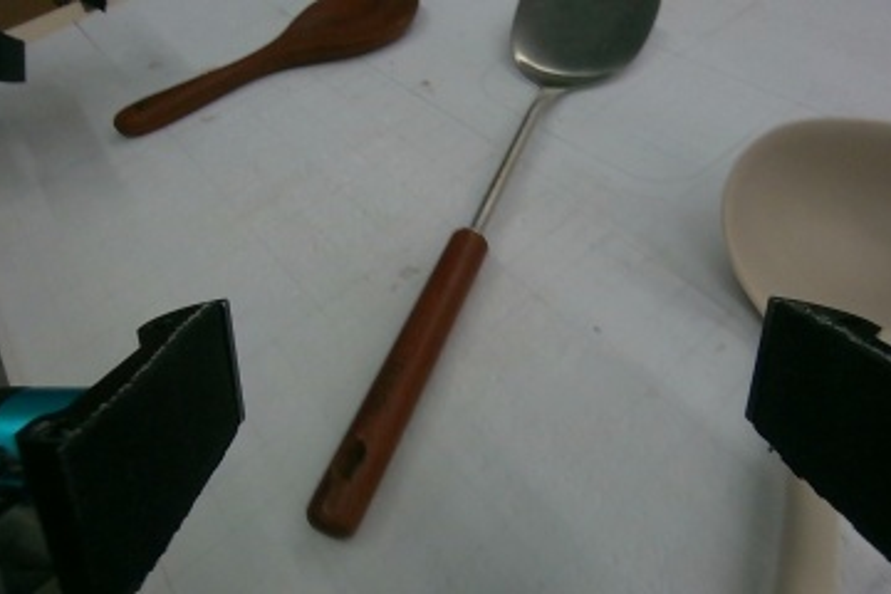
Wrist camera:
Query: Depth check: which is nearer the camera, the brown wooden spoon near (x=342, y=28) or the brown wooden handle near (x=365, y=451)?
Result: the brown wooden handle
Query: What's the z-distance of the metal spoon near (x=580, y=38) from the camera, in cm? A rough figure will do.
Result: roughly 31 cm
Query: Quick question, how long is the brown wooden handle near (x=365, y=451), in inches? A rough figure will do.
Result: roughly 5 in
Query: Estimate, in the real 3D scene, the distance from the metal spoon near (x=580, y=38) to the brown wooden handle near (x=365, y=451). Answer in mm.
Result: roughly 263 mm
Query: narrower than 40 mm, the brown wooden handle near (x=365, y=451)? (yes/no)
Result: yes
